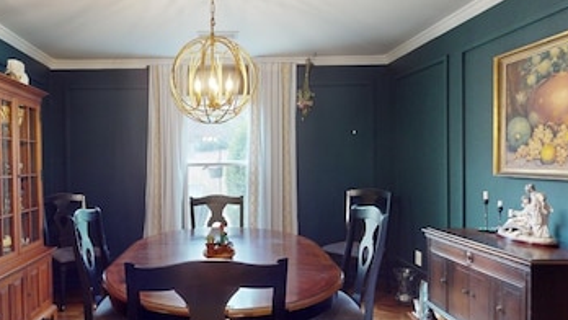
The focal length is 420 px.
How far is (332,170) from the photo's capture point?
15.1ft

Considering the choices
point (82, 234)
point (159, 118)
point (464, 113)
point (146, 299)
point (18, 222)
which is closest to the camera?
point (146, 299)

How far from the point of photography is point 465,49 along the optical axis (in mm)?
3412

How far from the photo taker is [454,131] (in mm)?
3572

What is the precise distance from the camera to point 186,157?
4356 mm

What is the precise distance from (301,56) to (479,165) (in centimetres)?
206

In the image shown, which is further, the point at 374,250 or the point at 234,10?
the point at 234,10

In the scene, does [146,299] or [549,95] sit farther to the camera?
[549,95]

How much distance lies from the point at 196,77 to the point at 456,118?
2.13m

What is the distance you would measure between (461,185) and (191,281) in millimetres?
2761

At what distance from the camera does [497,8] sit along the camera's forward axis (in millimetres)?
3096

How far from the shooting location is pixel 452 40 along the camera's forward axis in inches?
141

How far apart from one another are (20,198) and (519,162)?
338 centimetres

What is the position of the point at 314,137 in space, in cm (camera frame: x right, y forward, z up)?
(27, 458, 23)

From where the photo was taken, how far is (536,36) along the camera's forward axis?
2.78 meters

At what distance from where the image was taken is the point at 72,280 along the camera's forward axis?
397 centimetres

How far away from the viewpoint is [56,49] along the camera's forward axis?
3774 millimetres

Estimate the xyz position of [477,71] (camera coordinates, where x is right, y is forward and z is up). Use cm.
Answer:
(135, 330, 64)

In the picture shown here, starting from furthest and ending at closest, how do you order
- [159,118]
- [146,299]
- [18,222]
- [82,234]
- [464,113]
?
[159,118] → [464,113] → [18,222] → [82,234] → [146,299]

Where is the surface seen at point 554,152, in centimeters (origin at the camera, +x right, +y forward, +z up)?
(146, 262, 4)

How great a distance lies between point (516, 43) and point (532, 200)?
42.0 inches

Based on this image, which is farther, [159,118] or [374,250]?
[159,118]

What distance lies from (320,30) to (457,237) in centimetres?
200
